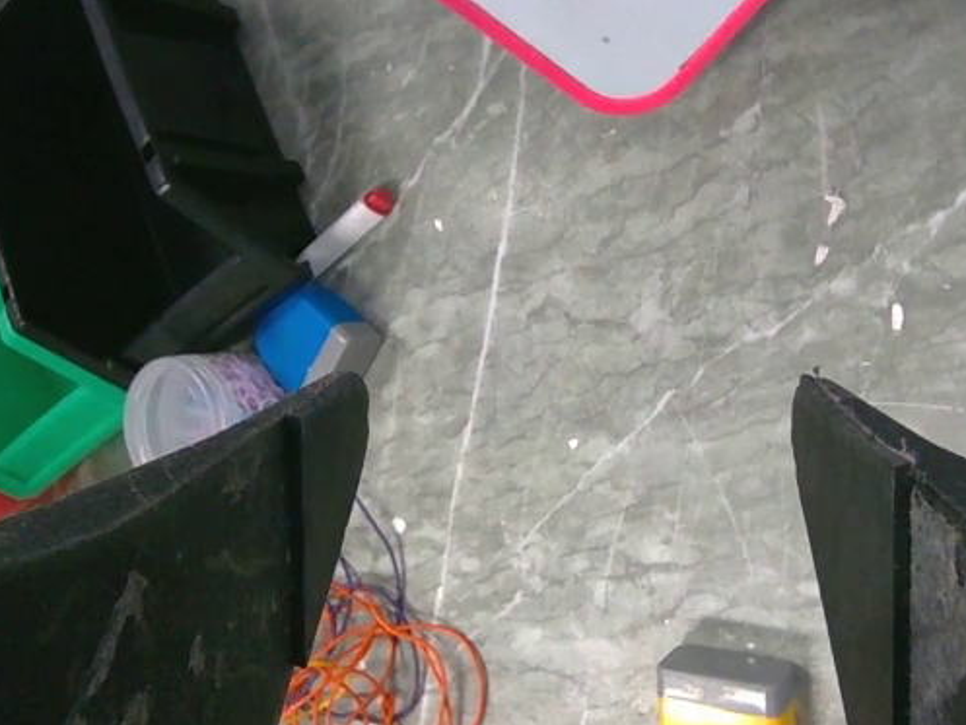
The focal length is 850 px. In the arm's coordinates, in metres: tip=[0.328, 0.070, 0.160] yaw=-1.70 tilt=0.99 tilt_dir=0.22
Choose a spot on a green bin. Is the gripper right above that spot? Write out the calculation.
Green bin: pixel (2, 414)
Going straight down, the gripper lands at: (807, 358)
Offset right in the picture ≈ -0.431 m
Offset up in the picture ≈ -0.038 m
Picture right, in the arm's axes = (cos(yaw), sin(yaw)) = (cos(-1.70), sin(-1.70)) = (-0.129, -0.992)
Picture up, in the arm's axes = (-sin(yaw), cos(yaw)) = (0.992, -0.129)
Move = offset right · picture right + offset up · picture up = -0.431 · (-0.129, -0.992) + (-0.038) · (0.992, -0.129) = (0.018, 0.432) m
Target = tip + move = (0.328, 0.070) + (0.018, 0.432) = (0.346, 0.502) m
Distance to move = √(0.018² + 0.432²) = 0.432 m
Lined up (within 0.02 m)? 0.432 ≥ 0.02, so no
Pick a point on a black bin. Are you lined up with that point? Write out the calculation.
Black bin: pixel (100, 253)
Going straight down, the gripper lands at: (807, 358)
Offset right in the picture ≈ -0.335 m
Offset up in the picture ≈ 0.046 m
Picture right, in the arm's axes = (cos(yaw), sin(yaw)) = (cos(-1.70), sin(-1.70)) = (-0.129, -0.992)
Picture up, in the arm's axes = (-sin(yaw), cos(yaw)) = (0.992, -0.129)
Move = offset right · picture right + offset up · picture up = -0.335 · (-0.129, -0.992) + 0.046 · (0.992, -0.129) = (0.089, 0.326) m
Target = tip + move = (0.328, 0.070) + (0.089, 0.326) = (0.417, 0.396) m
Distance to move = √(0.089² + 0.326²) = 0.338 m
Lined up (within 0.02 m)? 0.338 ≥ 0.02, so no
